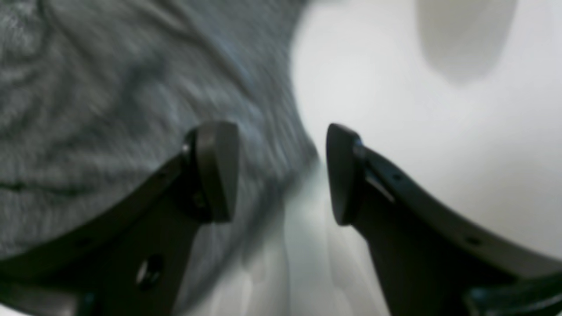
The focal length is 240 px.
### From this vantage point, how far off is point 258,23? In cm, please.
16.3 cm

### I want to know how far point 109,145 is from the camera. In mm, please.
132 mm

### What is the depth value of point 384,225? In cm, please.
7.4 cm

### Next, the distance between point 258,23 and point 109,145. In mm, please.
120 mm

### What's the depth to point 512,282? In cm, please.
4.2 cm

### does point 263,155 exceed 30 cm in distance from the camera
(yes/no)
no

